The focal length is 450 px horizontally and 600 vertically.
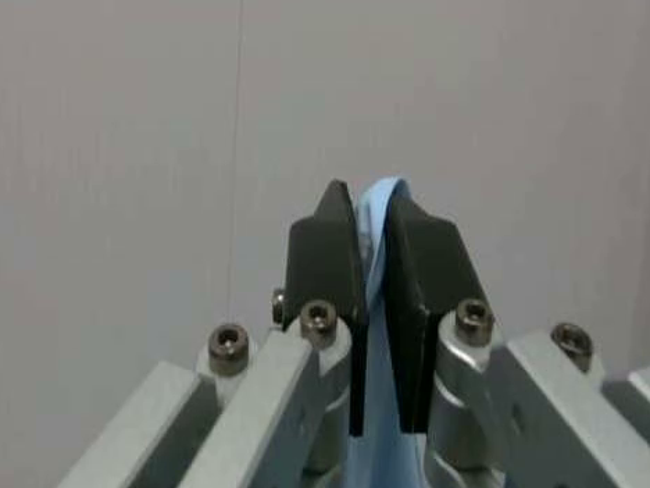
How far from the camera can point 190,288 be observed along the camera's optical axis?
553 millimetres

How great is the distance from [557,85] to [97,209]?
2.167ft

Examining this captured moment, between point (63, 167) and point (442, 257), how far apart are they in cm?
53.2

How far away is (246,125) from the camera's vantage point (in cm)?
53.1

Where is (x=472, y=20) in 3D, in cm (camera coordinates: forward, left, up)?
(59.6, -19.8, 22.5)

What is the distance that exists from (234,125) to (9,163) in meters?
0.259

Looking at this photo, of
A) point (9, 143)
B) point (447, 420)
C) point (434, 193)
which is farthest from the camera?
point (434, 193)

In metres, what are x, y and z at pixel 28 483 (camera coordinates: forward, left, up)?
(0.538, 0.352, -0.212)

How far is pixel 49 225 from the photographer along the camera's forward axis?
522 millimetres

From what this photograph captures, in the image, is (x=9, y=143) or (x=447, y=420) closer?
(x=447, y=420)

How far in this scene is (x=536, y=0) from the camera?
631 mm

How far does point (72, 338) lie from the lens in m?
0.529

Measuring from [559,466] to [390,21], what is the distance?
21.75 inches

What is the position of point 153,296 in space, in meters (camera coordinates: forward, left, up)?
(0.544, 0.207, -0.047)

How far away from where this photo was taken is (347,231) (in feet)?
0.397

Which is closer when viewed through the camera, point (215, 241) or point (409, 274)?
point (409, 274)

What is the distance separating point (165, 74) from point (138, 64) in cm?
3.1

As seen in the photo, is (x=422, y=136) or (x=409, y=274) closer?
(x=409, y=274)

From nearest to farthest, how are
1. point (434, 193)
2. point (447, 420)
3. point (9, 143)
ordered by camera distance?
point (447, 420) → point (9, 143) → point (434, 193)

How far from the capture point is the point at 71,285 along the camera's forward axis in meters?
0.523

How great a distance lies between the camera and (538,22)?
2.112ft

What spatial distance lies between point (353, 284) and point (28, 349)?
54.8cm

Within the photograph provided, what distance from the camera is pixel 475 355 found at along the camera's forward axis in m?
0.092
